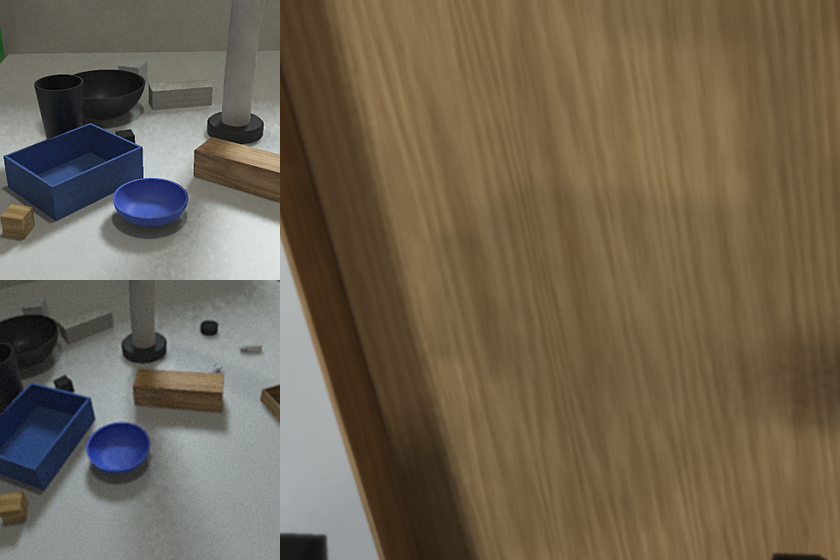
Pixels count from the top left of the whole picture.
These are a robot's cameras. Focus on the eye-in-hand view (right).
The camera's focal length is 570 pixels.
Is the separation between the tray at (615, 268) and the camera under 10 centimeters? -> No
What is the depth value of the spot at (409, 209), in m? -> Approx. 0.174 meters
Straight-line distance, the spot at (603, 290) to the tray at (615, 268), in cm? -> Approx. 0.7 centimeters
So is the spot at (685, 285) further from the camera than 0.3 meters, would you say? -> No
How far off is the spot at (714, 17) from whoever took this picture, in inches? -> Approx. 6.0 inches
